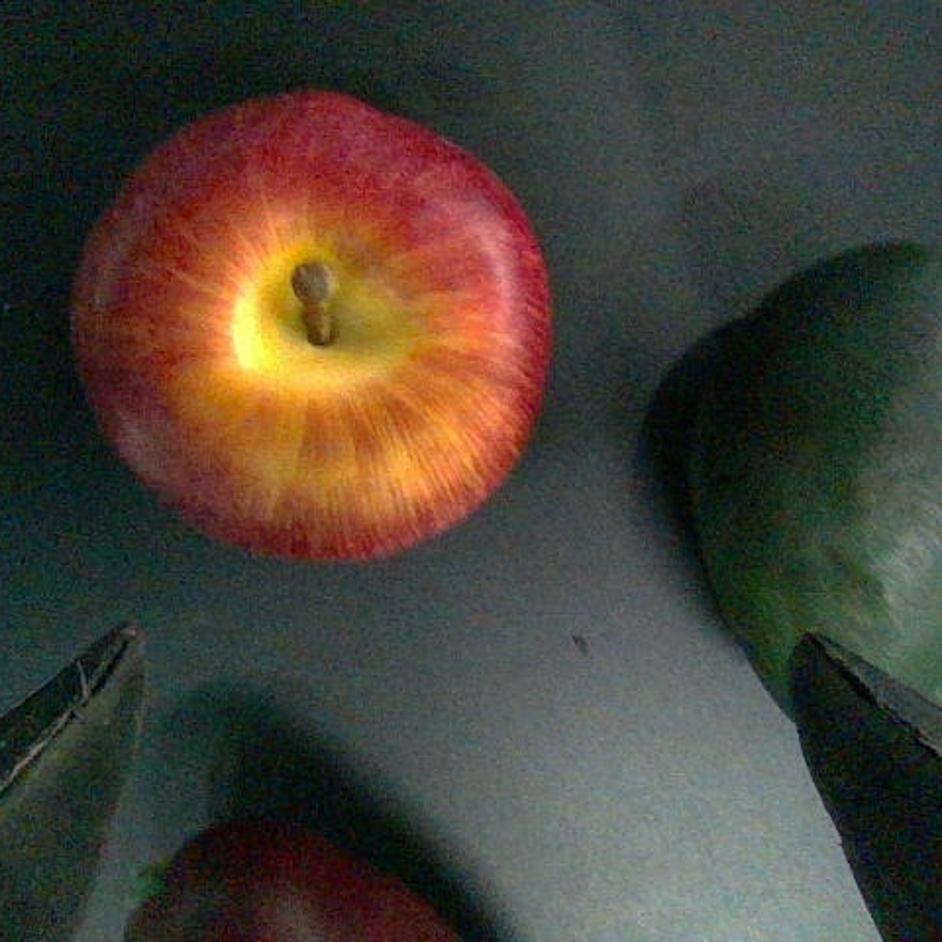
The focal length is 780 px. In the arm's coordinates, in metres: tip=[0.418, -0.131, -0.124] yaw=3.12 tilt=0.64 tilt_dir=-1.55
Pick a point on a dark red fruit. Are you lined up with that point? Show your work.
Dark red fruit: pixel (275, 886)
Going straight down, the gripper lands at: (446, 619)
Offset right in the image ≈ -0.033 m
Offset up in the image ≈ -0.051 m
Image right, in the arm's axes = (cos(yaw), sin(yaw)) = (cos(3.12), sin(3.12)) = (-1.000, 0.022)
Image up, in the arm's axes = (-sin(yaw), cos(yaw)) = (-0.022, -1.000)
Move = offset right × image right + offset up × image up = -0.033 × (-1.000, 0.022) + (-0.051) × (-0.022, -1.000) = (0.034, 0.050) m
New position = tip + move = (0.418, -0.131) + (0.034, 0.050) = (0.452, -0.081) m
Distance to move = √(0.034² + 0.050²) = 0.060 m
Lined up (within 0.02 m)? 0.060 ≥ 0.02, so no
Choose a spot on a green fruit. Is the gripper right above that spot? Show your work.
Green fruit: pixel (864, 462)
Going straight down, the gripper lands at: (446, 619)
Offset right in the image ≈ 0.068 m
Offset up in the image ≈ 0.029 m
Image right, in the arm's axes = (cos(yaw), sin(yaw)) = (cos(3.12), sin(3.12)) = (-1.000, 0.022)
Image up, in the arm's axes = (-sin(yaw), cos(yaw)) = (-0.022, -1.000)
Move = offset right × image right + offset up × image up = 0.068 × (-1.000, 0.022) + 0.029 × (-0.022, -1.000) = (-0.069, -0.028) m
New position = tip + move = (0.418, -0.131) + (-0.069, -0.028) = (0.349, -0.159) m
Distance to move = √((-0.069)² + (-0.028)²) = 0.074 m
Lined up (within 0.02 m)? 0.074 ≥ 0.02, so no
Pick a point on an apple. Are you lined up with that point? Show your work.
Apple: pixel (309, 324)
Going straight down, the gripper lands at: (446, 619)
Offset right in the image ≈ -0.023 m
Offset up in the image ≈ 0.049 m
Image right, in the arm's axes = (cos(yaw), sin(yaw)) = (cos(3.12), sin(3.12)) = (-1.000, 0.022)
Image up, in the arm's axes = (-sin(yaw), cos(yaw)) = (-0.022, -1.000)
Move = offset right × image right + offset up × image up = -0.023 × (-1.000, 0.022) + 0.049 × (-0.022, -1.000) = (0.022, -0.050) m
New position = tip + move = (0.418, -0.131) + (0.022, -0.050) = (0.440, -0.181) m
Distance to move = √(0.022² + (-0.050)²) = 0.055 m
Lined up (within 0.02 m)? 0.055 ≥ 0.02, so no
